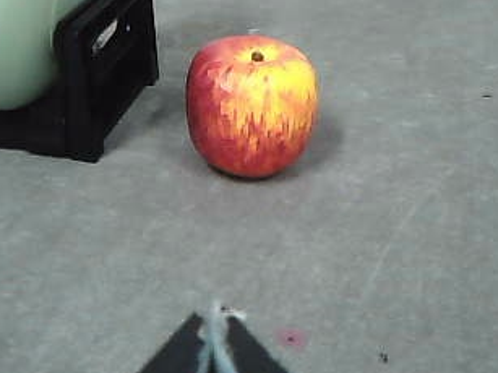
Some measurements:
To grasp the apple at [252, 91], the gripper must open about 6.7 centimeters.
